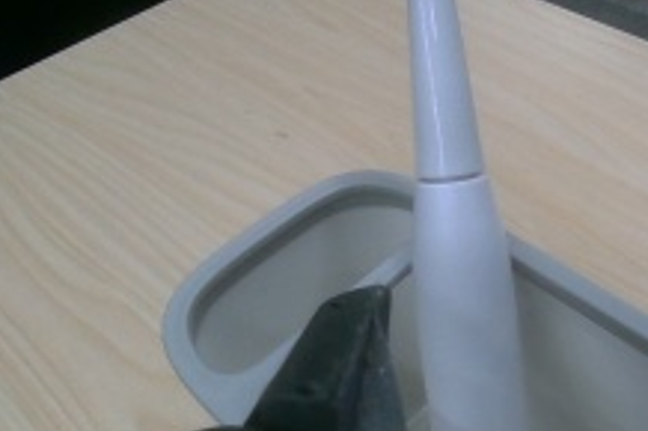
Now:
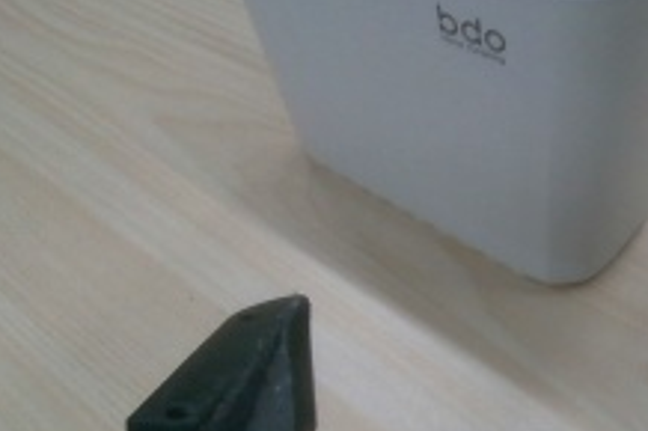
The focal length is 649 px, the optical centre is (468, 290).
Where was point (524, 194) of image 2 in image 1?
out of view
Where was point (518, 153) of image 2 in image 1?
out of view
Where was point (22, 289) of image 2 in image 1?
out of view
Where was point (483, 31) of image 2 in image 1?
out of view
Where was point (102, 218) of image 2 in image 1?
out of view
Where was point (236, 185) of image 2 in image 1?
out of view
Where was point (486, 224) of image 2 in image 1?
out of view
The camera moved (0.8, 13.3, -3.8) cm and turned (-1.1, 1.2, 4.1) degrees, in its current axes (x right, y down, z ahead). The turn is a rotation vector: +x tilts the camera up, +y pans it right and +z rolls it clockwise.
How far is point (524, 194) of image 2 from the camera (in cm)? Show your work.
Match in image 1: out of view, so can't triangulate
Depth ≈ 19.2 cm
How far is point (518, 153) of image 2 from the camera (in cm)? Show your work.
Match in image 1: out of view, so can't triangulate
Depth ≈ 17.9 cm
